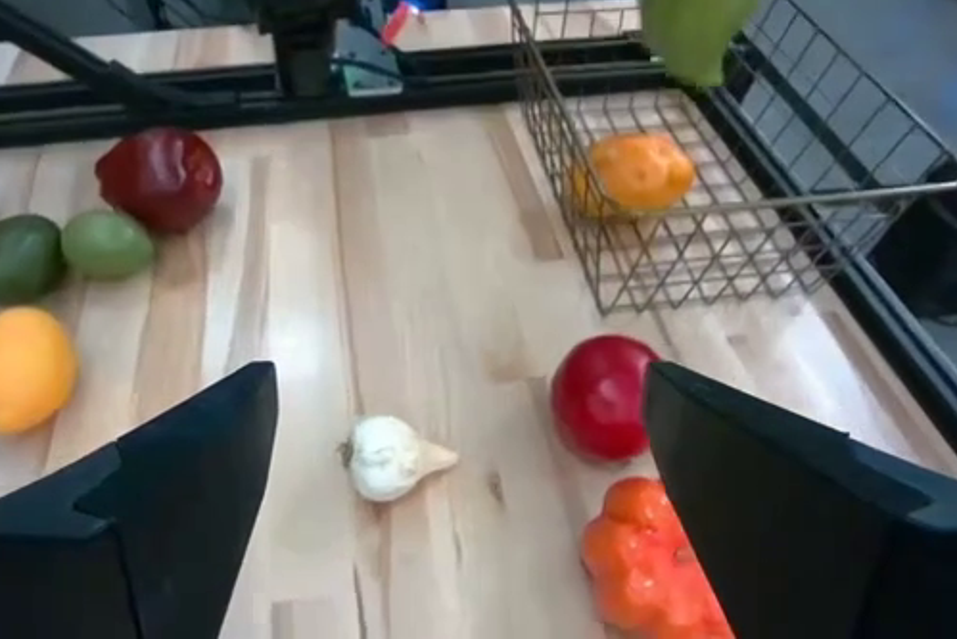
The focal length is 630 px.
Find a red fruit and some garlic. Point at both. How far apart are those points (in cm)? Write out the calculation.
Red fruit: pixel (601, 373), depth ≈ 33.8 cm
Garlic: pixel (396, 457), depth ≈ 32.8 cm
Offset across the image ≈ 11.9 cm
Depth offset = 33.8 − 32.8 = 1.0 cm
Total distance = √(offset across the image² + depth offset²) = √(11.9² + 1.0²) = 11.9 cm
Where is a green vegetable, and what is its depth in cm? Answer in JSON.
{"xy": [18, 265], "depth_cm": 40.8}
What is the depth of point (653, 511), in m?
0.282
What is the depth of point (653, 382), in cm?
10.5
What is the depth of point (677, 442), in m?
0.096
